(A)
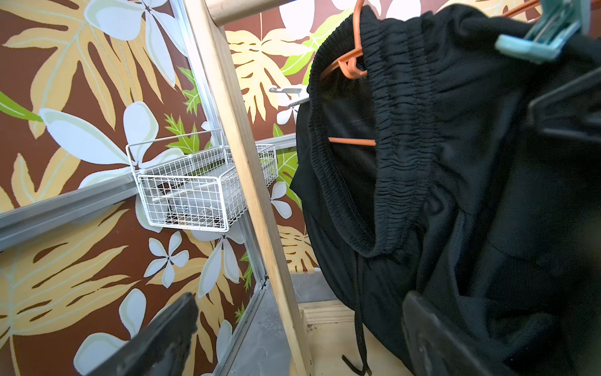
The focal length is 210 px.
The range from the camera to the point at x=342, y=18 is 45 cm.
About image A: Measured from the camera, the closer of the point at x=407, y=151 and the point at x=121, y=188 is the point at x=407, y=151.
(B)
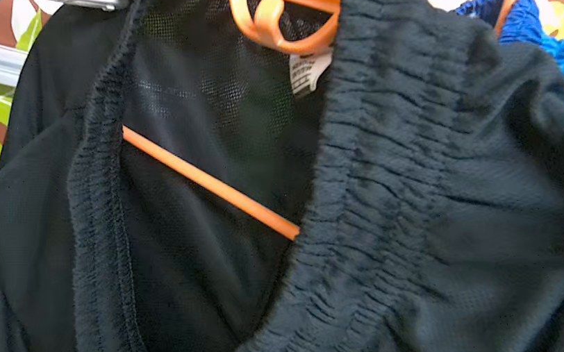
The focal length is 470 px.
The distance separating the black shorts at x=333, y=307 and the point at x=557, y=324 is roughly 7 cm.
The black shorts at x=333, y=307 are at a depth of 18 cm.
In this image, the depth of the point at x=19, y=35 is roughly 42 cm.
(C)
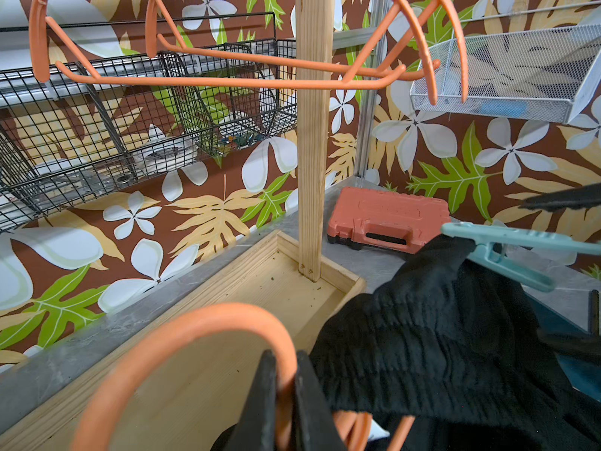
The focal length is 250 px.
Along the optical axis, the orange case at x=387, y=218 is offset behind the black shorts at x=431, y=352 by 51 cm.
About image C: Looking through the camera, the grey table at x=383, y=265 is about 58 cm away.
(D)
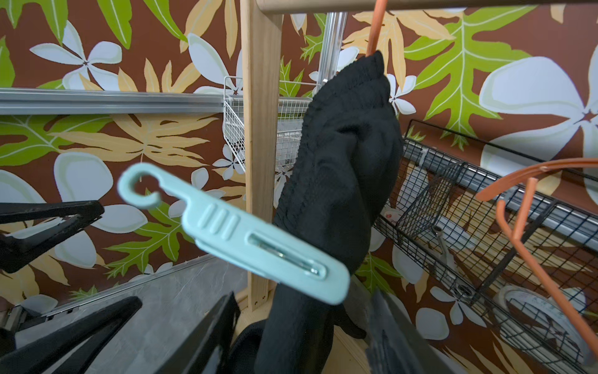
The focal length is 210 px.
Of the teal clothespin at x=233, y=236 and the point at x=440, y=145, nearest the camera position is the teal clothespin at x=233, y=236.
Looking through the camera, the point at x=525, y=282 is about 32 cm away.
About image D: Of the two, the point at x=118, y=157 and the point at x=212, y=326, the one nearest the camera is the point at x=212, y=326.
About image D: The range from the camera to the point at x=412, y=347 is 7 cm.
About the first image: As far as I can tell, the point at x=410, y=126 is 17 cm from the camera.
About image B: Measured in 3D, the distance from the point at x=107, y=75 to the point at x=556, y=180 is 18 cm.
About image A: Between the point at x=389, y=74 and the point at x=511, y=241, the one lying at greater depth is the point at x=389, y=74.
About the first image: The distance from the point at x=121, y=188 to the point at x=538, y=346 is 47 cm.
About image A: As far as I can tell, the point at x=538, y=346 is 14 cm from the camera.
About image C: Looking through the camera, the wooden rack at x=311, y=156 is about 39 cm away.
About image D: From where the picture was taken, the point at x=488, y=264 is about 36 cm away.
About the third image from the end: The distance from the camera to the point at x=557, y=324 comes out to 17 cm.
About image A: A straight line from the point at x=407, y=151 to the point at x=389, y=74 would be 6 cm long.
